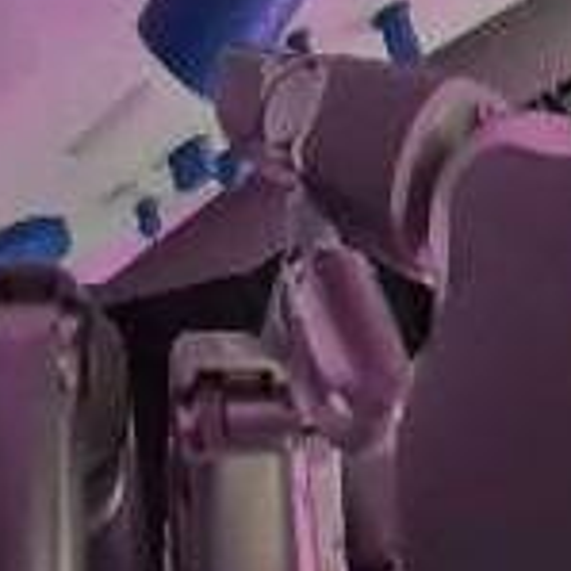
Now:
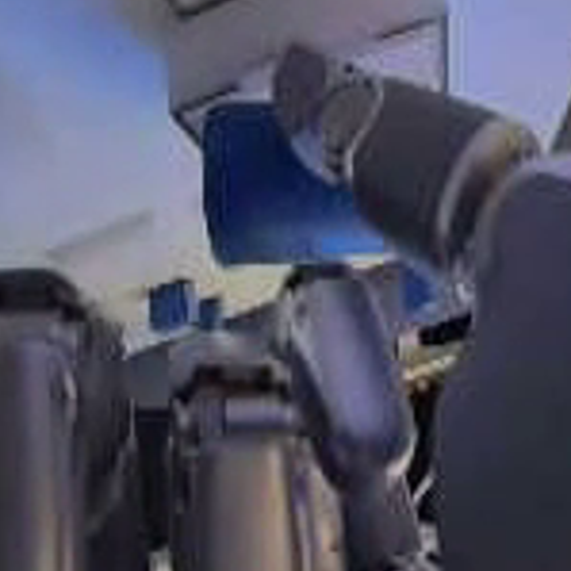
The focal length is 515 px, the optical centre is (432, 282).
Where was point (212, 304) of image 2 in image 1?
[228, 157]
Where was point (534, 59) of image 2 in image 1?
out of view
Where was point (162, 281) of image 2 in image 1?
[176, 145]
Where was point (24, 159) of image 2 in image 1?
[16, 70]
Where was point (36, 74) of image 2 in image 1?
out of view
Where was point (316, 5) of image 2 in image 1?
out of view
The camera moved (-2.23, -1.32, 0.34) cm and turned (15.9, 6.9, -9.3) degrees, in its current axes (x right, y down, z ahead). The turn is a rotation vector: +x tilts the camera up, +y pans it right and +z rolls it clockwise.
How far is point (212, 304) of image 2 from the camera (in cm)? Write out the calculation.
Match in image 1: (228, 157)
Lens distortion: too large to triangulate
Estimated depth: about 28.6 cm
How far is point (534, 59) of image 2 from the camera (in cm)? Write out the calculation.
Match in image 1: out of view, so can't triangulate
Estimated depth: about 18.4 cm
